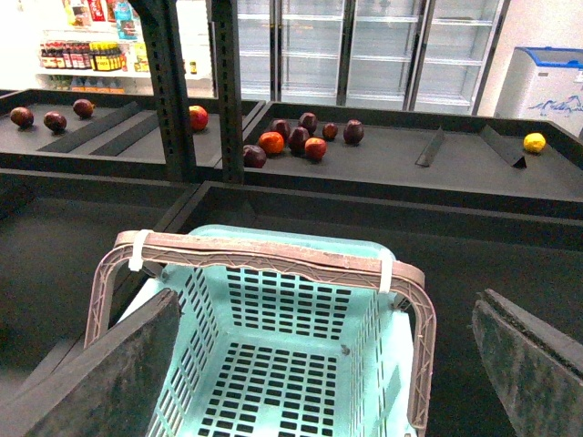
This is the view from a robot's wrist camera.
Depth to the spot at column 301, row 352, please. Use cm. Maybe 57.3 cm.
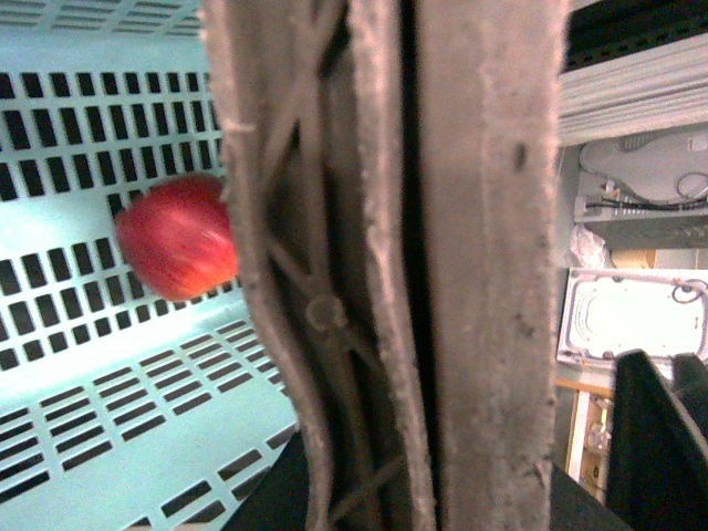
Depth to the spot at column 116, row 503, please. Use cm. Maybe 20.3 cm.
